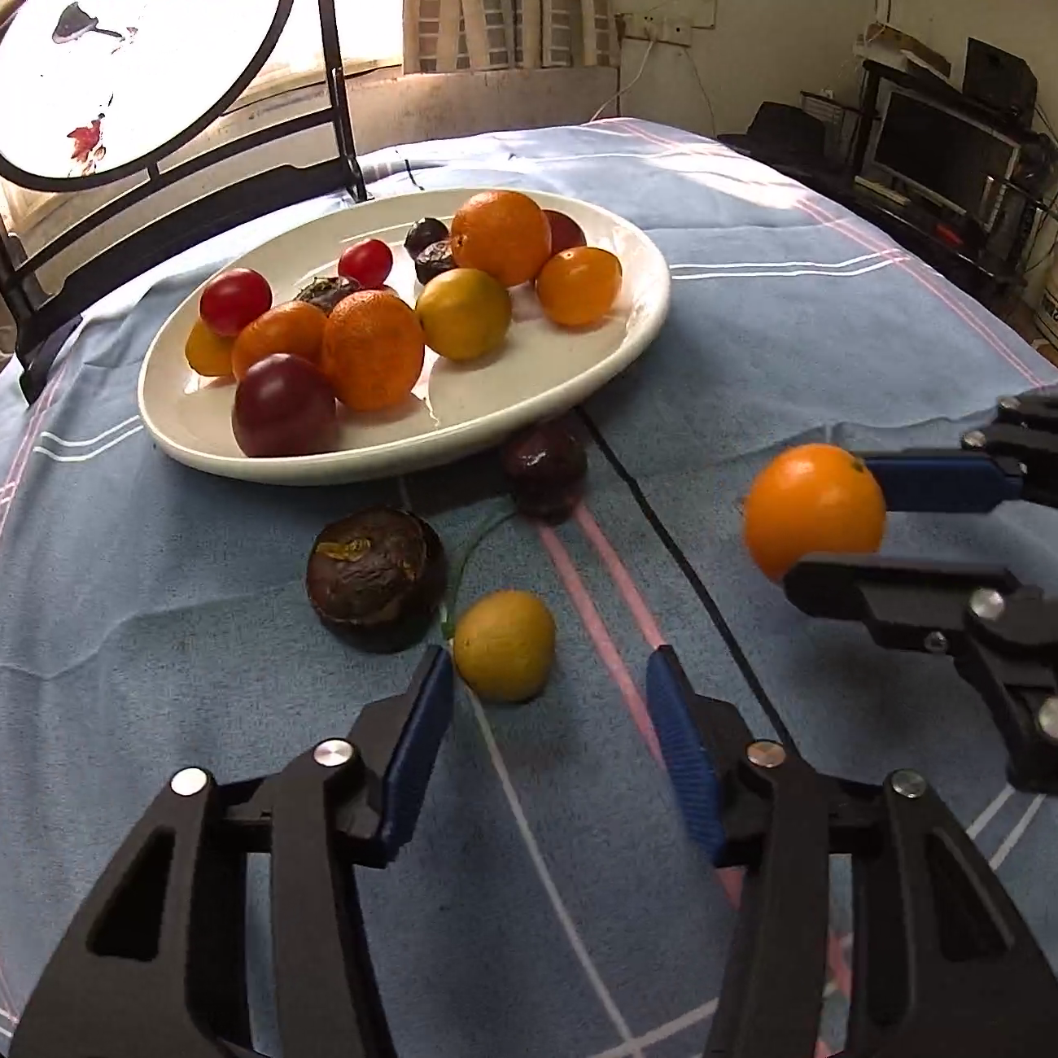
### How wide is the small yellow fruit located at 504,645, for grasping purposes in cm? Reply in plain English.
2.5 cm

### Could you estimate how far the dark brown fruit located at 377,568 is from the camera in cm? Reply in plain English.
That's 12.1 cm.

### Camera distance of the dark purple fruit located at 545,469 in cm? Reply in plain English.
The dark purple fruit located at 545,469 sits about 14.3 cm away.

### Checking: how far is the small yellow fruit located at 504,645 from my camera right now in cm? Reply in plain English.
Around 11.2 cm.

